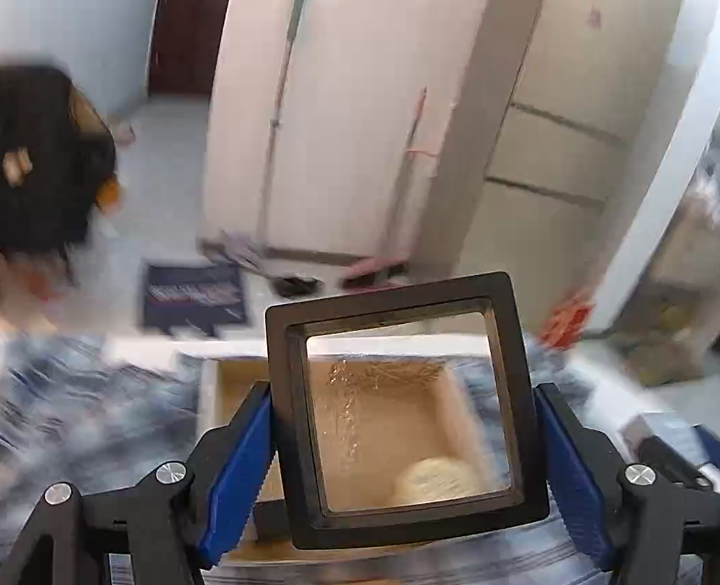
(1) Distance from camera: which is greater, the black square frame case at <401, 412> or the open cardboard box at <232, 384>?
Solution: The open cardboard box.
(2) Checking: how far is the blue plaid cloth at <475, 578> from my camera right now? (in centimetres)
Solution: 29.4 cm.
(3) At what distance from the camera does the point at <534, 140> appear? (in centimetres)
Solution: 116.9 cm.
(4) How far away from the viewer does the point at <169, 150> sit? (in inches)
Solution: 104.4 in.
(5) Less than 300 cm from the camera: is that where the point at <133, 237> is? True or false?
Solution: True.
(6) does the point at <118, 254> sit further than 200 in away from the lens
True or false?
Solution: False.
